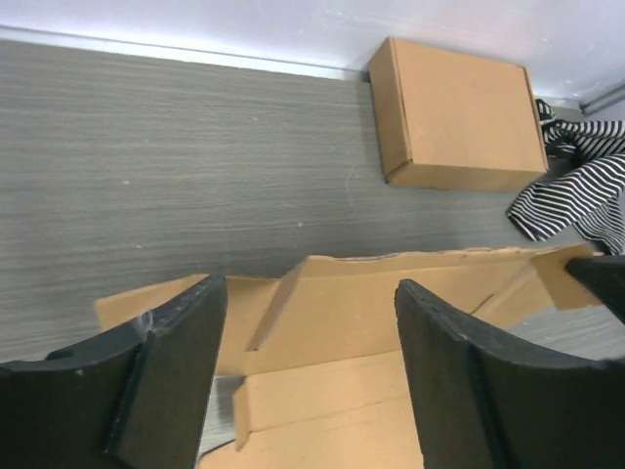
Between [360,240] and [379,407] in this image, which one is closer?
[379,407]

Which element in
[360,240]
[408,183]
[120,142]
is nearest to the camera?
[120,142]

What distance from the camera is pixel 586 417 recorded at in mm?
49

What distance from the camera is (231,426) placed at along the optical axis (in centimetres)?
39.8

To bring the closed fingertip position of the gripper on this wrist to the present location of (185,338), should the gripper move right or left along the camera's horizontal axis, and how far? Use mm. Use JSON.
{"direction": "left", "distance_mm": 32}

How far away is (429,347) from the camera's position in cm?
10.4

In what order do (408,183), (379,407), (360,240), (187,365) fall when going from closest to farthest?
1. (187,365)
2. (379,407)
3. (360,240)
4. (408,183)

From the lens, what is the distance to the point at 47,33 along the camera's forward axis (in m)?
0.41

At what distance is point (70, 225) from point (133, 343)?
365 mm

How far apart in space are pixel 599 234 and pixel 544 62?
1.044ft

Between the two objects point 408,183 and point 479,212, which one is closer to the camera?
point 408,183

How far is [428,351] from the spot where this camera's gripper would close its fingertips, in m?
0.06

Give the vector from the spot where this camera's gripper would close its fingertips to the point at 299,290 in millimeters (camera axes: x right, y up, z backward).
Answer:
(-8, -23, -132)

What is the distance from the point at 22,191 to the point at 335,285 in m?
0.32

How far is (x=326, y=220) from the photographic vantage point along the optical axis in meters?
0.49

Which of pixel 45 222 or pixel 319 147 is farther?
pixel 319 147

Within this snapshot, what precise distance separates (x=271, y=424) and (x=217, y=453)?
0.06 meters

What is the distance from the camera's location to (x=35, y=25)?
0.40 metres

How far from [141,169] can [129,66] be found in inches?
4.92

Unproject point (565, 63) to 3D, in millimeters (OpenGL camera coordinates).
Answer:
(432, 294, -645)

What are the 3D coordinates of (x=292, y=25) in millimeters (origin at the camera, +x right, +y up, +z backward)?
(-25, 260, -470)

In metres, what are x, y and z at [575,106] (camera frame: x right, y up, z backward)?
(0.538, 0.267, -0.772)

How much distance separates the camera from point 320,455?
1.368 feet

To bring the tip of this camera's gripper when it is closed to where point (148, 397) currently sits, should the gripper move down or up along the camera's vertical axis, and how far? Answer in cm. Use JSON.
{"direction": "down", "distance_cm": 1.7}

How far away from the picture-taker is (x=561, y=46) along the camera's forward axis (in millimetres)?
591

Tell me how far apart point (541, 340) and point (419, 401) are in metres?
0.59

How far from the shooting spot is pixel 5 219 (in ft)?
1.18
